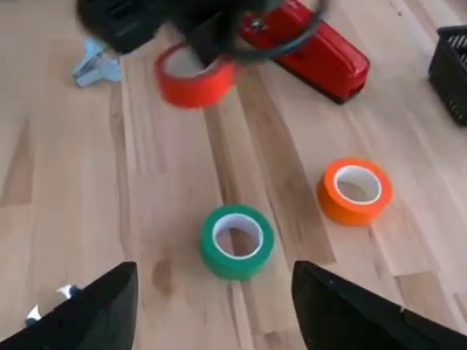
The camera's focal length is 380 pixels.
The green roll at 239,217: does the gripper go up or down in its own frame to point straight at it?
down
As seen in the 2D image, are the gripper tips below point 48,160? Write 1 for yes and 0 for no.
1
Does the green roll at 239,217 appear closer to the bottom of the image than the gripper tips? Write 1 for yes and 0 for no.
0
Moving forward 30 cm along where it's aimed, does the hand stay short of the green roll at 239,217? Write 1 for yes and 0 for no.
0
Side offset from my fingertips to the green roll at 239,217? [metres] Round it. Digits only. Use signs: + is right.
0.04
